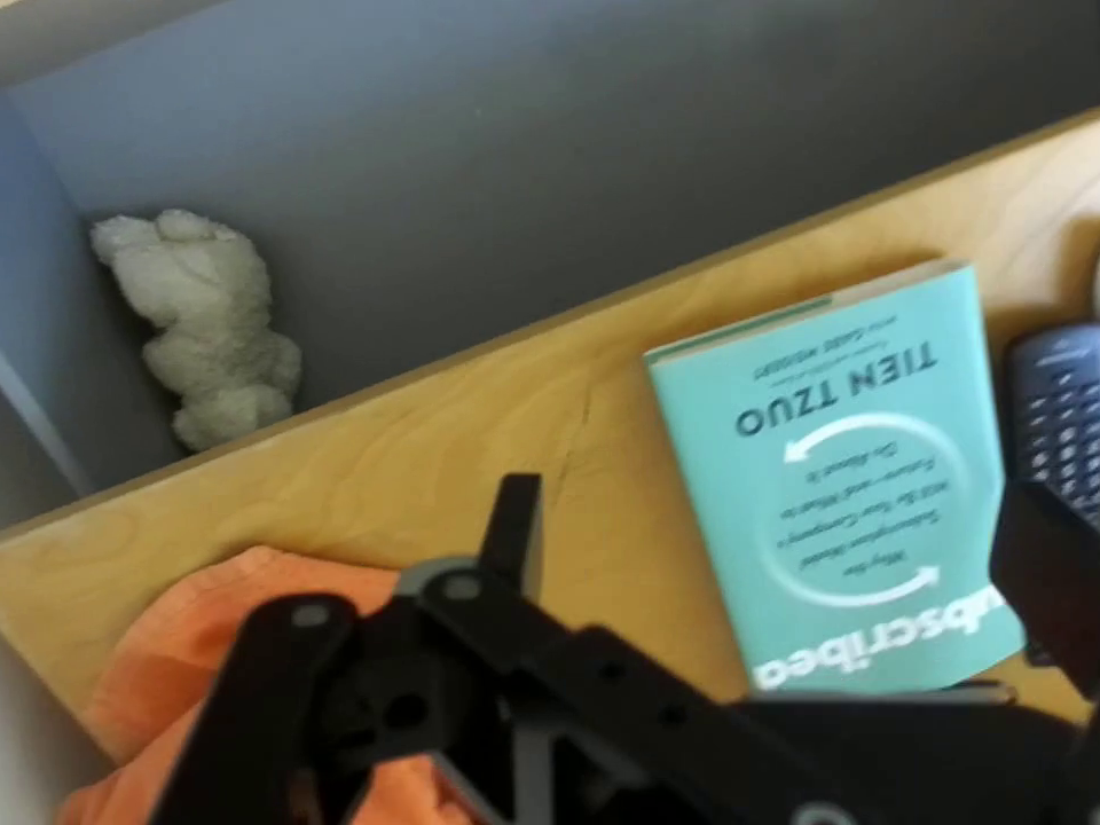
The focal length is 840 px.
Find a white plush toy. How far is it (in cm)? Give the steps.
Position in the image: (209, 328)
Edges: (154, 336), (270, 285)
Size in pixels = √((270 - 154)² + (336 - 285)²) = 127 px
Actual size ≈ 8.7 cm
Distance from the camera = focal length × actual size / size in pixels = 840 × 8.7 / 127 = 57.5 cm
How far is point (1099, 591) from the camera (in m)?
0.13
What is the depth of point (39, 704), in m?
0.52
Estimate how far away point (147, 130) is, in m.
0.57
